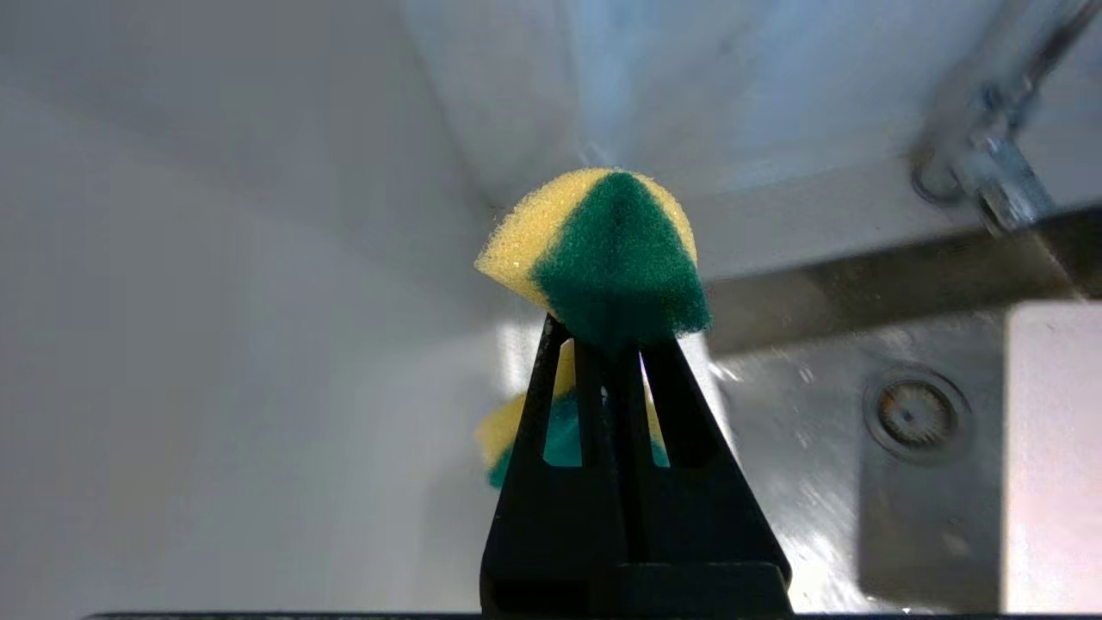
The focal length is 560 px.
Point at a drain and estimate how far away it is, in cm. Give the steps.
Position in the image: (916, 406)
Opposite edges: (911, 461), (924, 368)
Size in pixels = sqrt((924 - 911)^2 + (461 - 368)^2) = 94 px
True size: about 11.6 cm
Distance = focal length * true size / size in pixels = 560 * 11.6 / 94 = 69.1 cm
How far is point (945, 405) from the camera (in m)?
0.658
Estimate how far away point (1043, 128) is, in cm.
53.1
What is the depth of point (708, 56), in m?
0.435
